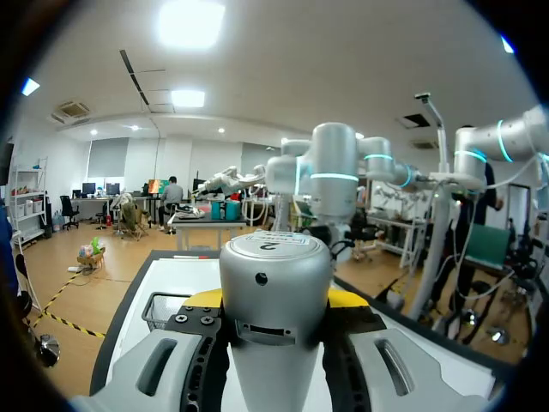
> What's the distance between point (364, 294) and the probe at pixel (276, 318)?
around 52.3 centimetres
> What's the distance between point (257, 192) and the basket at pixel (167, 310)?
around 464.7 centimetres
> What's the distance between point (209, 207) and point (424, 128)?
around 400.8 centimetres
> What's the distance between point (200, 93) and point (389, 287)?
around 351.2 centimetres
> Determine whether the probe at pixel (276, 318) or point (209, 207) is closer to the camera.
the probe at pixel (276, 318)
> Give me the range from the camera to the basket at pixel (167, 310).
around 22.8 centimetres
